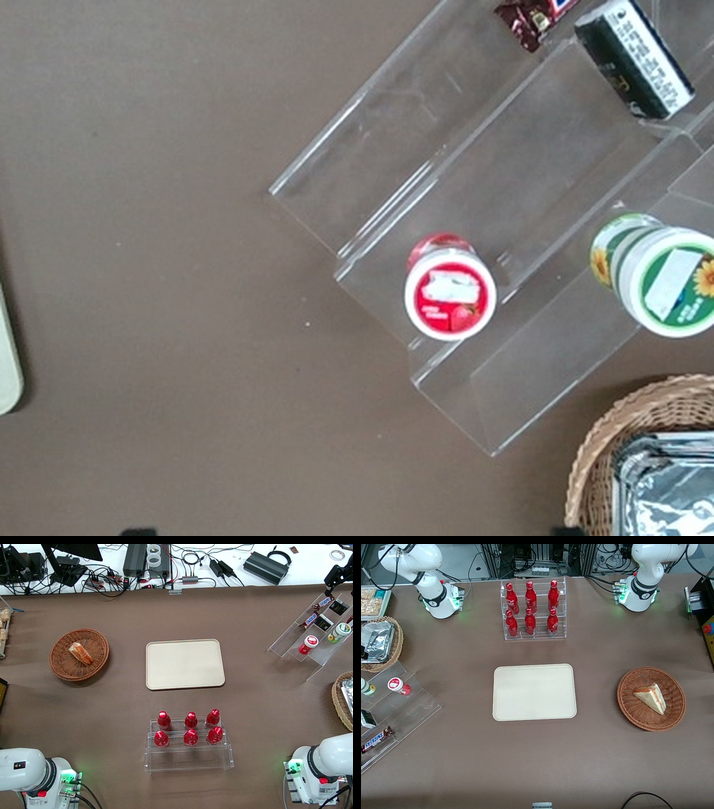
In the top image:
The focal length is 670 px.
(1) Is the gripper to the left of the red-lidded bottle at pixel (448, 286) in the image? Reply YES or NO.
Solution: YES
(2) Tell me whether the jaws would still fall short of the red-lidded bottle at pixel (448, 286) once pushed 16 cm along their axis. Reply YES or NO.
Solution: YES
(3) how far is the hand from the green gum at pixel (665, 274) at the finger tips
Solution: ~23.7 cm
